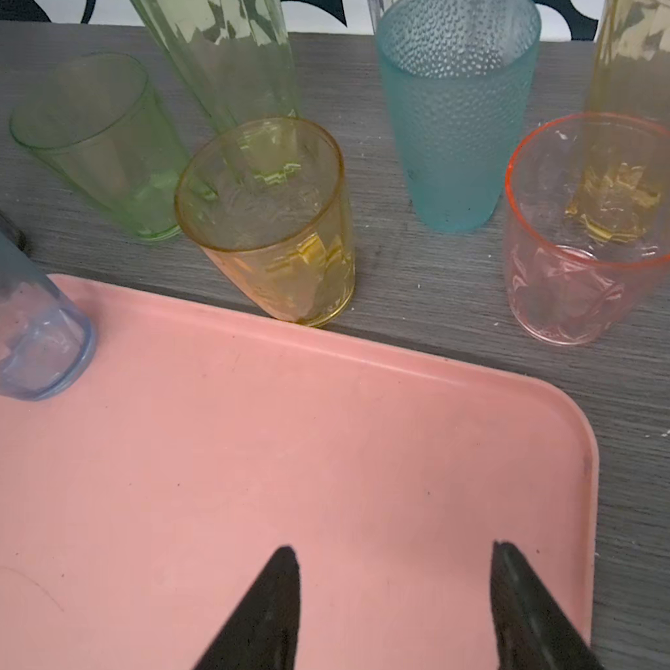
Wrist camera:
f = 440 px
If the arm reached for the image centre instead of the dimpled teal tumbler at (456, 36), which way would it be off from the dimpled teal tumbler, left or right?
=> left
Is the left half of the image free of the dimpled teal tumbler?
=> yes
